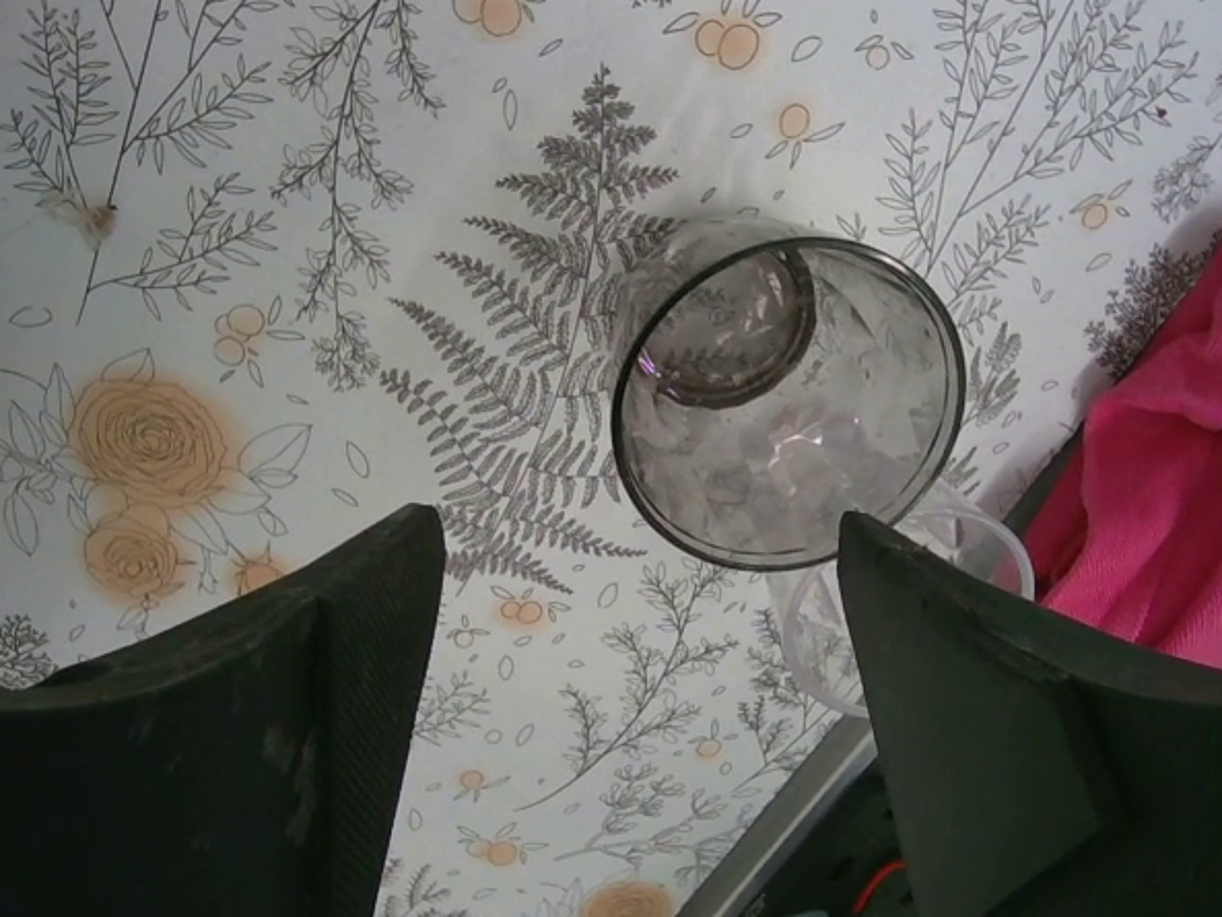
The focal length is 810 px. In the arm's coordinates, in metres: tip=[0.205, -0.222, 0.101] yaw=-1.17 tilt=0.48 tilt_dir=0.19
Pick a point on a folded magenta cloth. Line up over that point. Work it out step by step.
Folded magenta cloth: pixel (1196, 483)
Spot straight below the gripper: (629, 481)
Offset right in the image ≈ 0.173 m
Offset up in the image ≈ -0.034 m
Image right, in the arm's axes = (cos(yaw), sin(yaw)) = (cos(-1.17), sin(-1.17)) = (0.390, -0.921)
Image up, in the arm's axes = (-sin(yaw), cos(yaw)) = (0.921, 0.390)
Move = offset right · image right + offset up · image up = 0.173 · (0.390, -0.921) + (-0.034) · (0.921, 0.390) = (0.036, -0.173) m
New position = tip + move = (0.205, -0.222) + (0.036, -0.173) = (0.241, -0.395) m
Distance to move = √(0.036² + (-0.173)²) = 0.177 m
Lined up before moving (within 0.02 m)? 0.177 ≥ 0.02, so no
